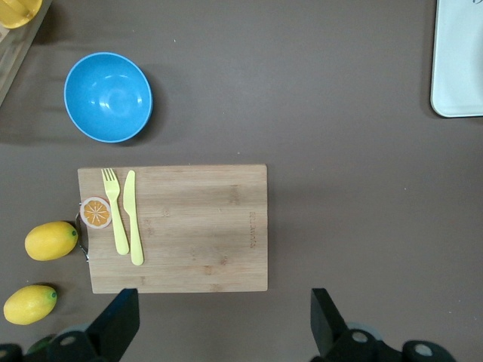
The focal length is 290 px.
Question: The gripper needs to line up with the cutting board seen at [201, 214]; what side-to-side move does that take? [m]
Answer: left by 0.065 m

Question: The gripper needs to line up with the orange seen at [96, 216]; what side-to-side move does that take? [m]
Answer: left by 0.252 m

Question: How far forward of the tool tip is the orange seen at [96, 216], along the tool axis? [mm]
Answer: ~350 mm

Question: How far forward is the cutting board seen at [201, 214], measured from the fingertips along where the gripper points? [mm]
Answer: ~355 mm

